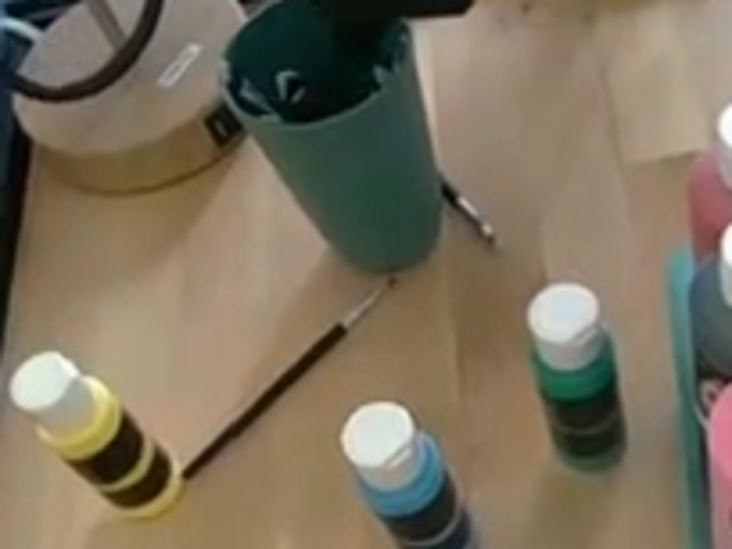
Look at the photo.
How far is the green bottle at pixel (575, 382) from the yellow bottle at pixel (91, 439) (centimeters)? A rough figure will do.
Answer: 20 centimeters
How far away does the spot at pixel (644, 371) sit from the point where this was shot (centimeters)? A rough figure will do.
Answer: 52 centimeters
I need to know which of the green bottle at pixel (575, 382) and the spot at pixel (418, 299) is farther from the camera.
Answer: the spot at pixel (418, 299)
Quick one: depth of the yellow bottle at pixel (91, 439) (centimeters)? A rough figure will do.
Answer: 50 centimeters
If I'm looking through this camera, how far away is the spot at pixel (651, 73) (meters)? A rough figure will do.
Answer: 0.63 meters
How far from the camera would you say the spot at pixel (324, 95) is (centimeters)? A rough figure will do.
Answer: 55 centimeters
